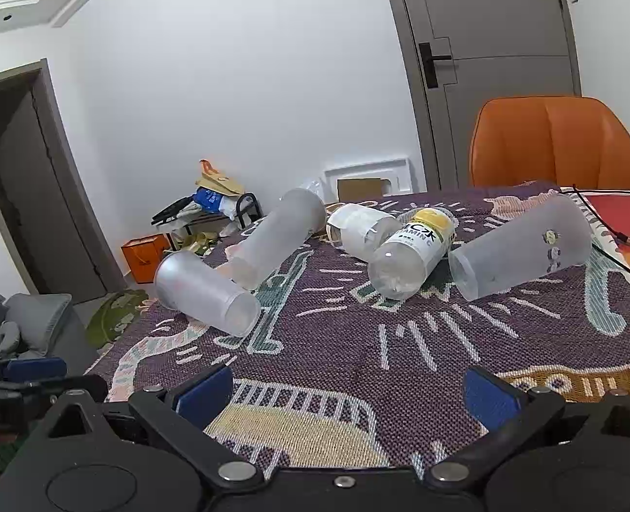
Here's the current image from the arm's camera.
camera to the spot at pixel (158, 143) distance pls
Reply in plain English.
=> Seen from the camera, the spot at pixel (158, 143) lies at a depth of 7.0 ft.
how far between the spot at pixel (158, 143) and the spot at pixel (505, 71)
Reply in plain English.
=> Between the spot at pixel (158, 143) and the spot at pixel (505, 71), the distance is 6.8 ft.
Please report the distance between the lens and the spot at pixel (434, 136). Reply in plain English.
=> The z-distance from the camera to the spot at pixel (434, 136) is 5.5 ft.
